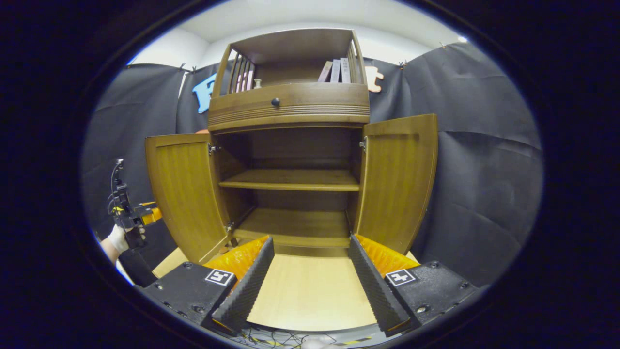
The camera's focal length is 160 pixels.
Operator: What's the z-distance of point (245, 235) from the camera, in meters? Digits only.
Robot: 0.631
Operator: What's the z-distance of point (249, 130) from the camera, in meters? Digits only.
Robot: 0.458
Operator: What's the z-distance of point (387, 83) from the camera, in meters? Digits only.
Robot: 0.910
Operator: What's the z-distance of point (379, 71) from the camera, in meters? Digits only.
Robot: 0.891
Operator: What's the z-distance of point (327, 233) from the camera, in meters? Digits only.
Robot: 0.671
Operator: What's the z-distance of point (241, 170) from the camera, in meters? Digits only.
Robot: 0.741
